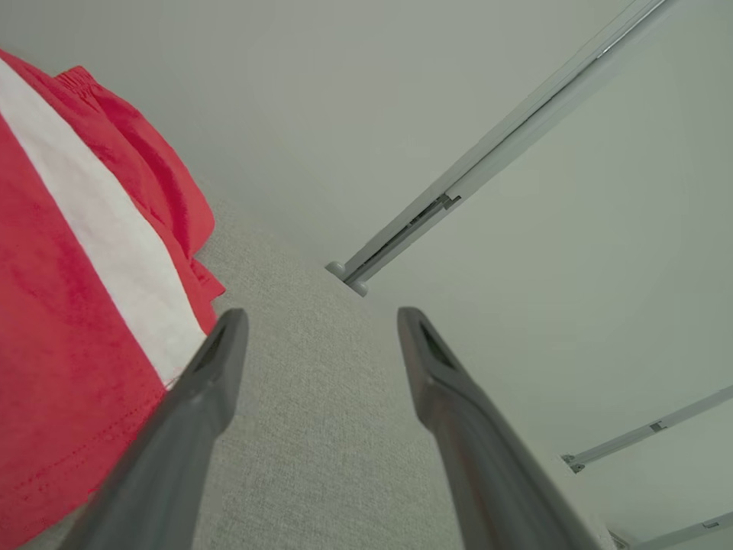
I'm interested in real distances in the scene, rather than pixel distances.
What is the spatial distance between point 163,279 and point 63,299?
0.144 feet

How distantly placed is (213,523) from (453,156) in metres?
0.65

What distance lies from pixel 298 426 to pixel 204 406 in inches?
6.98

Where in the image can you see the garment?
(11, 252)

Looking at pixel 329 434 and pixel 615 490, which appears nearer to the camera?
pixel 329 434

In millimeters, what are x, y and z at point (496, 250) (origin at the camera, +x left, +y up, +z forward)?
(-260, 51, 799)

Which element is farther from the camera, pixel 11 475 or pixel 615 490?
pixel 615 490

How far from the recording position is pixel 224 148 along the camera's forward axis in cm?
65.4

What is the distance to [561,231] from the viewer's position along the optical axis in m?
0.78

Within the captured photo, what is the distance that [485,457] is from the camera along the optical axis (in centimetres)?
6.8

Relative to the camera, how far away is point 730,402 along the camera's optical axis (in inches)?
43.49

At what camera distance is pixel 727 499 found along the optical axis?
1.39 metres

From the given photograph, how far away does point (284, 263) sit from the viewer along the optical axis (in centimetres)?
36.5

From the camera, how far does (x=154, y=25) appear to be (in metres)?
0.54

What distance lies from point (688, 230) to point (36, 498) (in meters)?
1.01

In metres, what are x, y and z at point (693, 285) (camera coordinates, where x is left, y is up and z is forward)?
(-0.701, -0.022, 0.865)

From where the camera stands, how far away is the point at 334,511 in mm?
216

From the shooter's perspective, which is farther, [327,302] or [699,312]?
[699,312]
